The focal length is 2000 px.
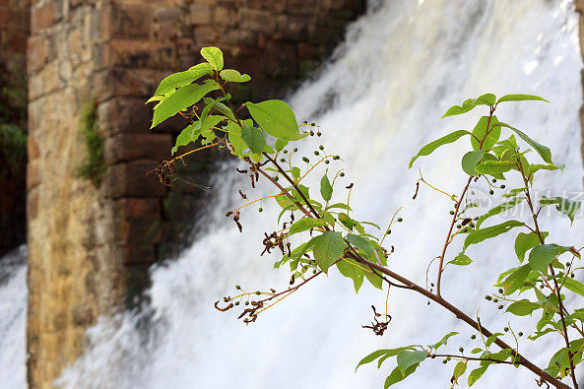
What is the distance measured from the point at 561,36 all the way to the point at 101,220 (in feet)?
9.59

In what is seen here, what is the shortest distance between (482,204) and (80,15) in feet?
12.7

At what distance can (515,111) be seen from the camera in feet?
24.1

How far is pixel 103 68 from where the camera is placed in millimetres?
9815

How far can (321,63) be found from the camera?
10620 mm

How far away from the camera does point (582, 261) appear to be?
580 cm

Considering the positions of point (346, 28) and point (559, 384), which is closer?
point (559, 384)

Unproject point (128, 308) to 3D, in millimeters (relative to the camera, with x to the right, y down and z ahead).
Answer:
(-768, 536, 9402)

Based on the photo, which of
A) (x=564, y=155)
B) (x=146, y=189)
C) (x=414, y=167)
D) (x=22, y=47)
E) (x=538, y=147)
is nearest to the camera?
(x=538, y=147)

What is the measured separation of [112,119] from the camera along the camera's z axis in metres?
9.73

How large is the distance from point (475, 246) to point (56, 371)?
3.73m

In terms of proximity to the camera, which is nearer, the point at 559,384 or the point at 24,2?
the point at 559,384

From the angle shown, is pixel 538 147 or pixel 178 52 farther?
pixel 178 52

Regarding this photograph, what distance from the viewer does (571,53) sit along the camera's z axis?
738cm

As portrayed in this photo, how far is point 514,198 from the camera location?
288 centimetres

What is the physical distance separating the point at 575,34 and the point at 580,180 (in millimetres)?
1417

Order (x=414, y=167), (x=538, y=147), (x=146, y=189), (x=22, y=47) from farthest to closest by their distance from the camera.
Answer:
1. (x=22, y=47)
2. (x=146, y=189)
3. (x=414, y=167)
4. (x=538, y=147)

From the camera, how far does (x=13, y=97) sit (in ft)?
46.9

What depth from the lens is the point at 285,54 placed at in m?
10.5

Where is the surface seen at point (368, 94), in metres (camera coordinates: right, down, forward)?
(0.37, -0.49, 9.71)

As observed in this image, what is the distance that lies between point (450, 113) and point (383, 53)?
7.53 metres

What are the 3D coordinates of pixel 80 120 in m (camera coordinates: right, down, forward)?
(-1.07, -0.37, 10.10)

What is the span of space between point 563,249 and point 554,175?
12.8ft
